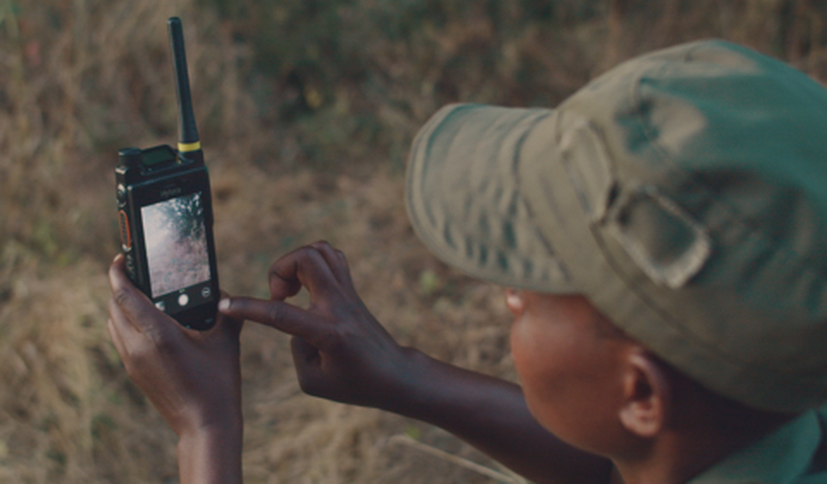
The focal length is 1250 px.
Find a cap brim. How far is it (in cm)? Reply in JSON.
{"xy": [481, 197], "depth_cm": 72.7}
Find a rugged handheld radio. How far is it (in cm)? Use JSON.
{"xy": [171, 214], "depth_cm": 89.2}
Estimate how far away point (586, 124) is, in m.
0.68
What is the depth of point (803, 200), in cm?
65.2
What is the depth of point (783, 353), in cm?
66.4
